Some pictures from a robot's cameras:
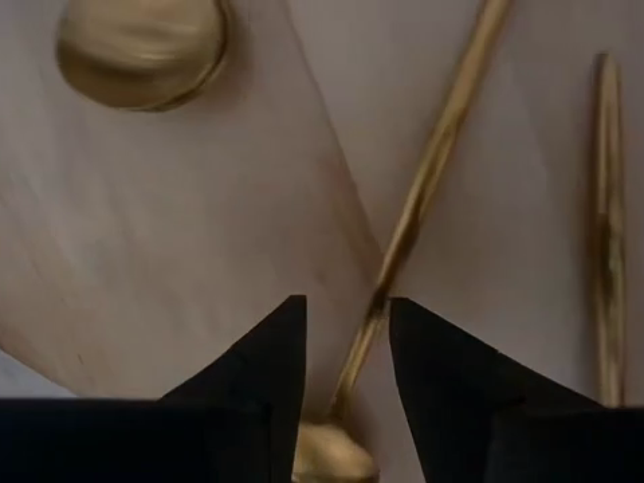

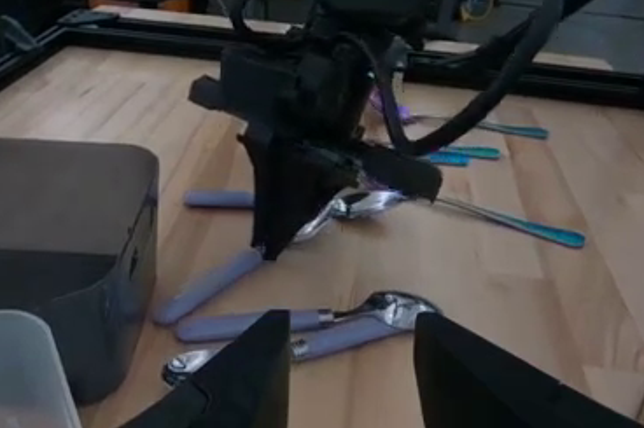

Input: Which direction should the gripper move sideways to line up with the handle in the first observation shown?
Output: right
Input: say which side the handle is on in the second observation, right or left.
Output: left
